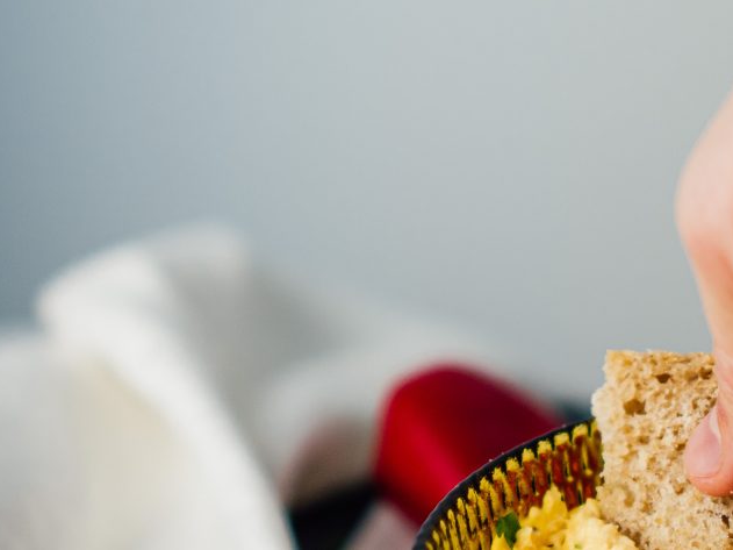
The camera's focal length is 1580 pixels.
I'd like the distance from the camera to the red object located at (x=448, y=434). Measure in cm.
about 38.9 cm

Which is nearer to the camera, would you say: the surface at (x=164, y=348) or the surface at (x=699, y=218)?
the surface at (x=699, y=218)

camera to the surface at (x=165, y=338) distance pls
Measure in cm.
about 41.2 cm

Distance of the surface at (x=36, y=436) from the lens in cm?
about 37.9 cm

Give an estimate of the distance between the surface at (x=699, y=218) and the red object located at (x=448, y=434). Measure in cm.
about 21.8 cm

